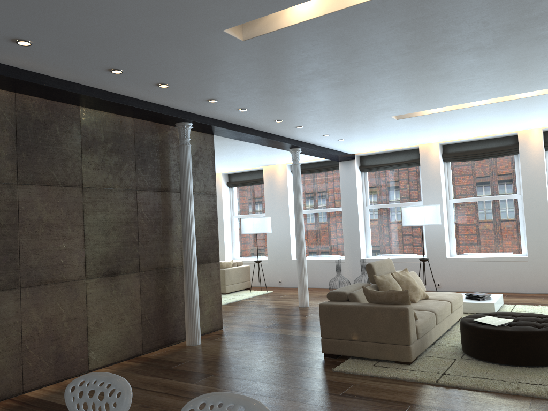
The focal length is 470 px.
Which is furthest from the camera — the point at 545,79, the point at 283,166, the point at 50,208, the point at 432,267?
the point at 283,166

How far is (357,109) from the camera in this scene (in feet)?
21.1

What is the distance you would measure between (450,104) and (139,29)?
445 centimetres

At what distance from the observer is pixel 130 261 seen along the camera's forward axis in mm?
5689

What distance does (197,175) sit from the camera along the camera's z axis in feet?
22.3

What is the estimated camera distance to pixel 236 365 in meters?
5.09

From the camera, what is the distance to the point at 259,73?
475cm

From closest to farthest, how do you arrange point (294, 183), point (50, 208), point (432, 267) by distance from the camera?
point (50, 208) < point (294, 183) < point (432, 267)

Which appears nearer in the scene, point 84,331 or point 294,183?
point 84,331

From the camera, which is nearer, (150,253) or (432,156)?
(150,253)

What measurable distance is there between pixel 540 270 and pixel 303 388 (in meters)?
6.37

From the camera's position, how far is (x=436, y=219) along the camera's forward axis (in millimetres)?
8645

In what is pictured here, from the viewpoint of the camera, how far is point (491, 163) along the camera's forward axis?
946 cm

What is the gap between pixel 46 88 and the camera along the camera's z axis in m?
4.54

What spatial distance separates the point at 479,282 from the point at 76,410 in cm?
864

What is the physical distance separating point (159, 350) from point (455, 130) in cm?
607

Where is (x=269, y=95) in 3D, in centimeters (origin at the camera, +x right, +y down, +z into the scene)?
(-5, -128, 554)

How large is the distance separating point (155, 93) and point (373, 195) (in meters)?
6.67

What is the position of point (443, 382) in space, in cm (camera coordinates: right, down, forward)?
(148, 155, 415)

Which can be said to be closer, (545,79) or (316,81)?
(316,81)

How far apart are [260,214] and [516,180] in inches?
237

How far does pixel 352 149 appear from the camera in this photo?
32.3ft

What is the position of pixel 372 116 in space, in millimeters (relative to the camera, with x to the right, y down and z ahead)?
(1436, -1295, 6939)
